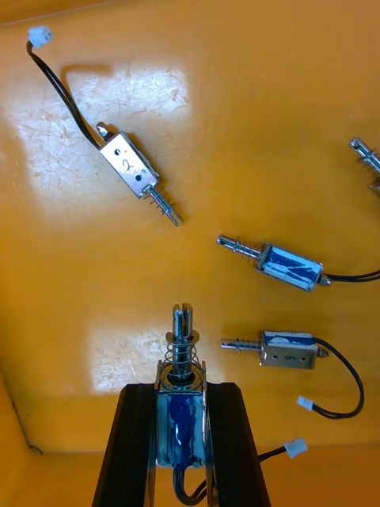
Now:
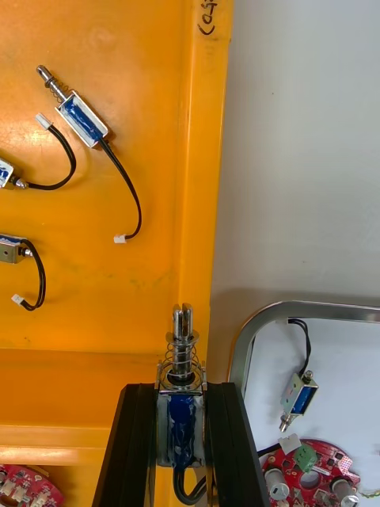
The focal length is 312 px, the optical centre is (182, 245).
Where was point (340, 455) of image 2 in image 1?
out of view
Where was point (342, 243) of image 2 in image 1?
out of view
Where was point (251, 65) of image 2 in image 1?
out of view
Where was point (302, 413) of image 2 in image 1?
out of view
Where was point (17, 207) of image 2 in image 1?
[301, 302]
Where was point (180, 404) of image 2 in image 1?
moved
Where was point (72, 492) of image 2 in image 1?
out of view
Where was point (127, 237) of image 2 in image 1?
out of view
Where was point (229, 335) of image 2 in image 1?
out of view
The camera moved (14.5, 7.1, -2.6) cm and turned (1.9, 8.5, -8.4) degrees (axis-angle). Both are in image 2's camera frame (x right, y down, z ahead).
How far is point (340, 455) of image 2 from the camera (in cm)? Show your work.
Match in image 1: out of view, so can't triangulate
Depth by eye ≈ 26.6 cm
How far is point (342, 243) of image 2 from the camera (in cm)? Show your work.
Match in image 1: out of view, so can't triangulate
Depth by eye ≈ 22.0 cm
